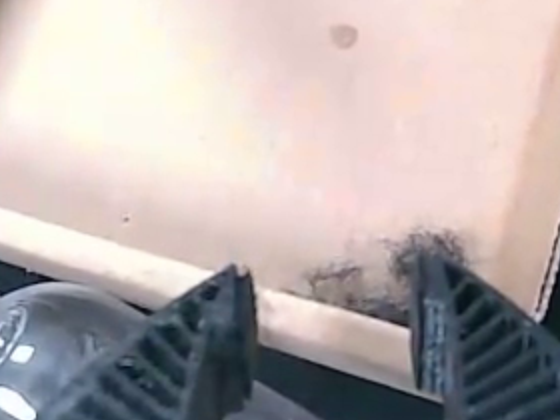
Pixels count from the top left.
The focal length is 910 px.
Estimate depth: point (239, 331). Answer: Around 4.9 inches.
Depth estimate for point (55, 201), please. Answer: Around 8.4 inches.
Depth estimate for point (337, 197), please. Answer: Around 8.2 inches.
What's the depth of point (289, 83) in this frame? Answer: Around 8.5 inches.
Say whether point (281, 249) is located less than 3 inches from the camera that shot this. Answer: No.
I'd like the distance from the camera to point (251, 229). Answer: Around 8.2 inches.
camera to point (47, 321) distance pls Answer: Around 7.0 inches.
